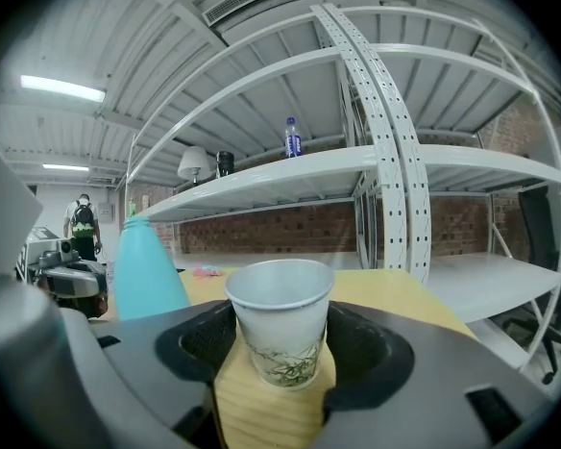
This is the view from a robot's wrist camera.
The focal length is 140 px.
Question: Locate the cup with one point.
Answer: <280, 333>

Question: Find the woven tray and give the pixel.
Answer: I don't see the woven tray anywhere in the frame.

